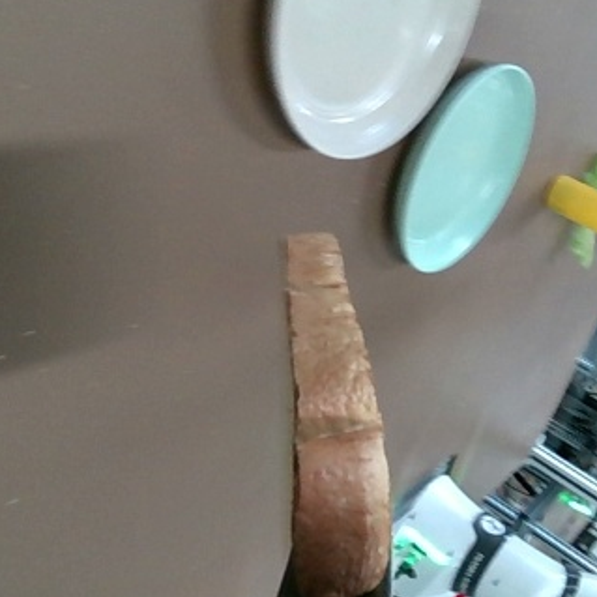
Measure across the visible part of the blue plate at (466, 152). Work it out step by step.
Actual size ≈ 19.6 cm
Edges: (413, 264), (512, 65)
Size in pixels = √((512 - 413)² + (264 - 65)²) = 222 px
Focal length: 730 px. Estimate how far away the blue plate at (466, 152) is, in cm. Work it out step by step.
Distance = focal length · actual size / size in pixels = 730 · 19.6 / 222 = 64.5 cm
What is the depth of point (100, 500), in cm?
49.6
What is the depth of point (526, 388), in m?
1.406
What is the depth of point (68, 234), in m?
0.370
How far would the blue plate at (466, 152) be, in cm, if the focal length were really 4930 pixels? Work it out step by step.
Distance = focal length · actual size / size in pixels = 4930 · 19.6 / 222 = 435.3 cm
